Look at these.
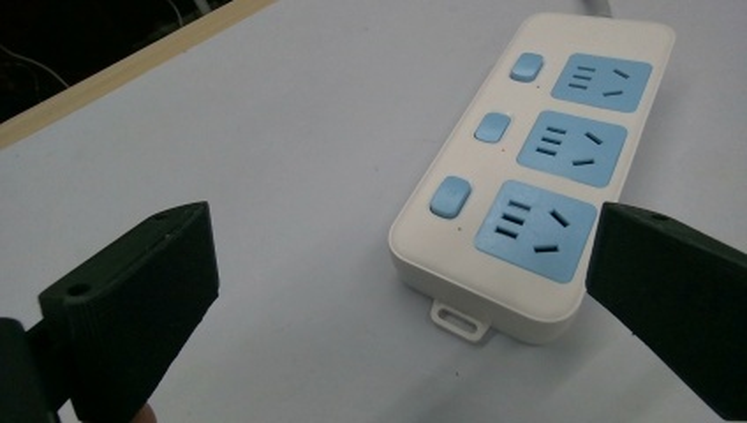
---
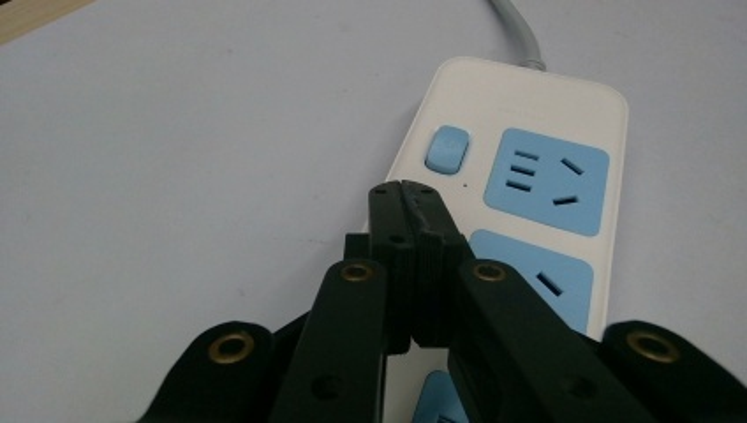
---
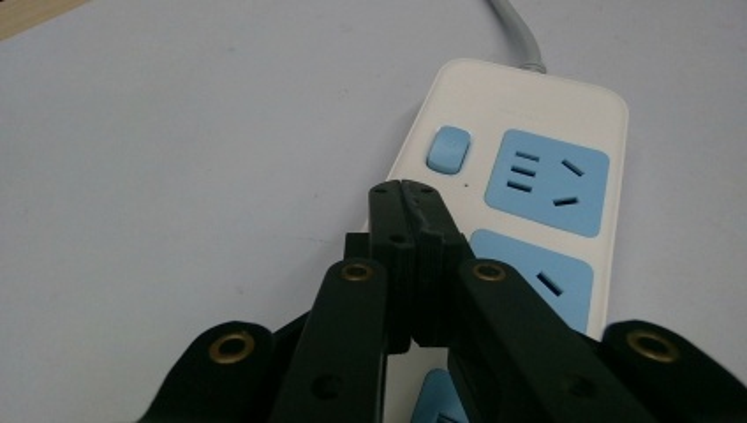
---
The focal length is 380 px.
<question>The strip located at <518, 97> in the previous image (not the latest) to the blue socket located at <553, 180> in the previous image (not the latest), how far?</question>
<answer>Around 3.8 cm</answer>
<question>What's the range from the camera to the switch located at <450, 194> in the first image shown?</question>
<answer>Around 15.0 cm</answer>
